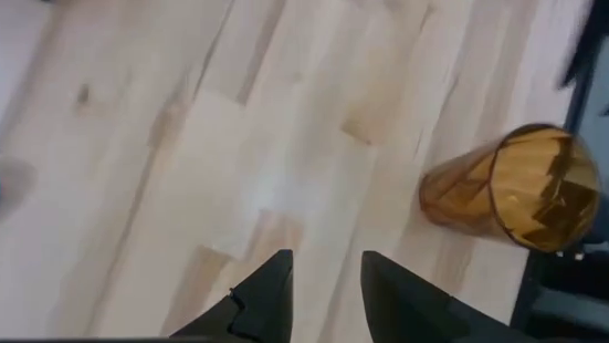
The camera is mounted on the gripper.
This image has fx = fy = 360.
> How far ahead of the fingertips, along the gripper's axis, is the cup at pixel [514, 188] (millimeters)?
About 154 millimeters along the axis.
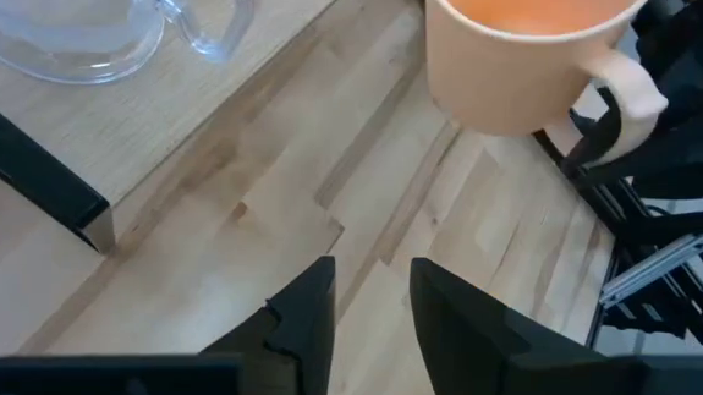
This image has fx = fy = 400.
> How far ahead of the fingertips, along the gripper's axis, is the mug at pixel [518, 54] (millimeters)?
About 63 millimeters along the axis.
